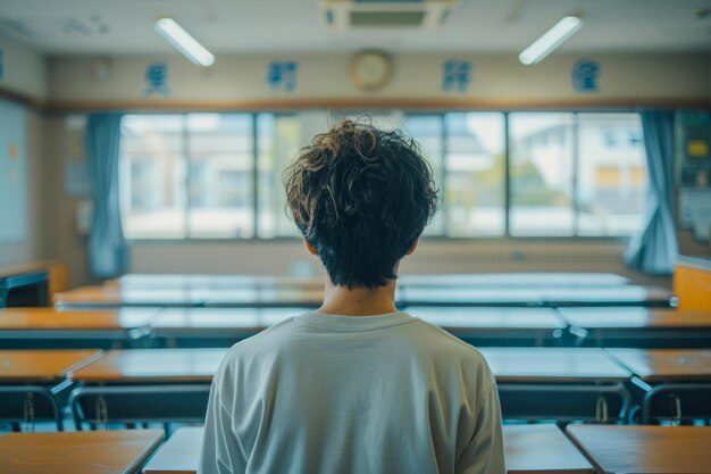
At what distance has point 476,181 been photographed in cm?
654

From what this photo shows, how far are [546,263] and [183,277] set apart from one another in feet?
12.6

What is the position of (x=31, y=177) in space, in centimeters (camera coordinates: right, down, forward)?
(-349, -64, 622)

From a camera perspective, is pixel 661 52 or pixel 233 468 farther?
pixel 661 52

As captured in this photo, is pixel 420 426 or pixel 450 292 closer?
pixel 420 426

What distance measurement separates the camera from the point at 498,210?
653 cm

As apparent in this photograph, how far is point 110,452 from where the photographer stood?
4.93ft

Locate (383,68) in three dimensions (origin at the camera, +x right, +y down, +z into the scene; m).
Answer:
(0.30, -1.81, 6.21)

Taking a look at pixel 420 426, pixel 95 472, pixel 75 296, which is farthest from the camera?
pixel 75 296

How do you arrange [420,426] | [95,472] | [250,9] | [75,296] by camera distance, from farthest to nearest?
[250,9] → [75,296] → [95,472] → [420,426]

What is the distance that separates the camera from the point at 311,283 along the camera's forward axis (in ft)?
15.3

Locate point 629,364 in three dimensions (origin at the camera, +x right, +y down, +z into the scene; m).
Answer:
(1.09, 0.51, 2.29)

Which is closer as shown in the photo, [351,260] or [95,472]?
[351,260]

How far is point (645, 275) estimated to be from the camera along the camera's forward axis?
21.0 ft

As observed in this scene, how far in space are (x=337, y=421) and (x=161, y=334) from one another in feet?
7.79

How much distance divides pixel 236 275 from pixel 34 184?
2395mm

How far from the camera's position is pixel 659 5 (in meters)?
4.81

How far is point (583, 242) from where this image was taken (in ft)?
21.1

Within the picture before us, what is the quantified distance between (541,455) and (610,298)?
2.67 m

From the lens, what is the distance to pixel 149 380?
213 centimetres

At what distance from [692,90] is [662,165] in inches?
35.4

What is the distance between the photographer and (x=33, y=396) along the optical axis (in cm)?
222

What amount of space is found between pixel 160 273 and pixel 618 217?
5219mm
